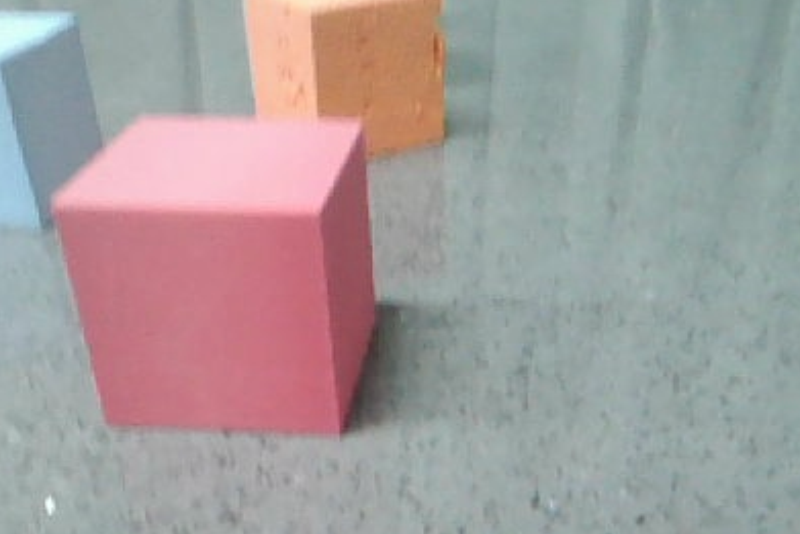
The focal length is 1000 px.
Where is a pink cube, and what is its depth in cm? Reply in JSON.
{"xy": [215, 236], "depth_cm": 22.9}
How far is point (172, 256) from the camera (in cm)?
23.3
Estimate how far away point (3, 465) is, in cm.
24.9
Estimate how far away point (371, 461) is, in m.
0.247
